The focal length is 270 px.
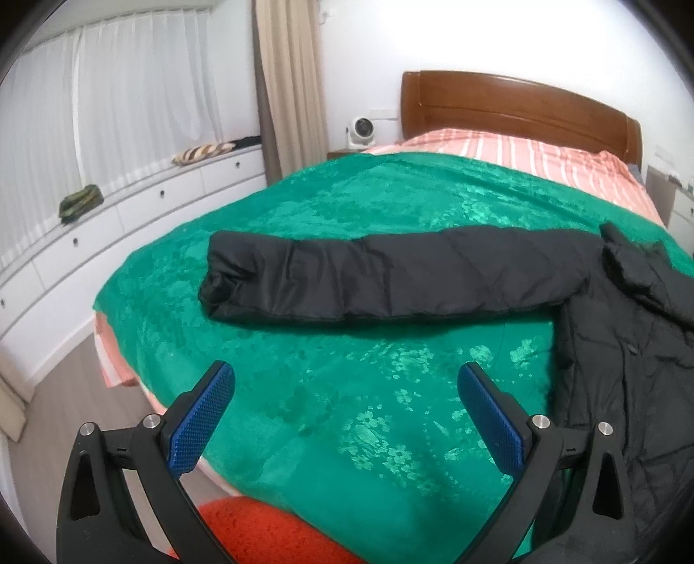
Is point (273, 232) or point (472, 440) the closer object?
point (472, 440)

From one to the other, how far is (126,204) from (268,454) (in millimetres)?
1522

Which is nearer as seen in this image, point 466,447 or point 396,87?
point 466,447

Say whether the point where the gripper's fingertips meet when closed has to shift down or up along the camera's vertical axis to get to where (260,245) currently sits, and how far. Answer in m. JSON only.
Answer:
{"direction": "up", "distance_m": 0.074}

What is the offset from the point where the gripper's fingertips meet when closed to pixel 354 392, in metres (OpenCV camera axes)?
(0.008, 0.037, 0.039)

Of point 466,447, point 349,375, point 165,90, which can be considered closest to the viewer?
point 466,447

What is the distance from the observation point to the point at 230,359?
197mm

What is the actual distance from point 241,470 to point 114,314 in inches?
11.36

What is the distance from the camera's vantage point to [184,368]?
19.2 cm

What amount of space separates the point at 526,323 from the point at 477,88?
180.1 cm

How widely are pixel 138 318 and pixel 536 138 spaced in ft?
6.364

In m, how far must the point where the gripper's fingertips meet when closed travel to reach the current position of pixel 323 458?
0.068

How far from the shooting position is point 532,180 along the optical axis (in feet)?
2.334

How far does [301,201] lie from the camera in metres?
0.517

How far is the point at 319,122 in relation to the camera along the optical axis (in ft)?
6.175

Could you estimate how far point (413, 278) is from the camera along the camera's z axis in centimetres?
23.1

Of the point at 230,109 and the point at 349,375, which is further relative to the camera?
the point at 230,109

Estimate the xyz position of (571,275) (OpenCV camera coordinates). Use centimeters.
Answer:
(23.3, -1.0, 19.7)

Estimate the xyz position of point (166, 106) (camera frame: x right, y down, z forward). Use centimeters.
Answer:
(-131.5, -134.3, 134.3)

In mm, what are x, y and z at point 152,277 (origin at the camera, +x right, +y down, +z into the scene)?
(-262, -11, 303)

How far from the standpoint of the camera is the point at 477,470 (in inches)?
4.38

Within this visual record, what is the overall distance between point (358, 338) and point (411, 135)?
6.144 ft

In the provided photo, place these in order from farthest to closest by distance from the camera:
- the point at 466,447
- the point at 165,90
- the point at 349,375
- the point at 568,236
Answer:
the point at 165,90 > the point at 568,236 > the point at 349,375 > the point at 466,447

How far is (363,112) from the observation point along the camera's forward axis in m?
1.799

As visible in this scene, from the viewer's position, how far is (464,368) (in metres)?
0.100

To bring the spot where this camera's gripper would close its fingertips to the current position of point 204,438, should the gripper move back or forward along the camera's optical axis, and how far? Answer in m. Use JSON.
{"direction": "back", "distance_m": 0.058}

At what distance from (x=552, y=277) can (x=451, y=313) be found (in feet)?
0.393
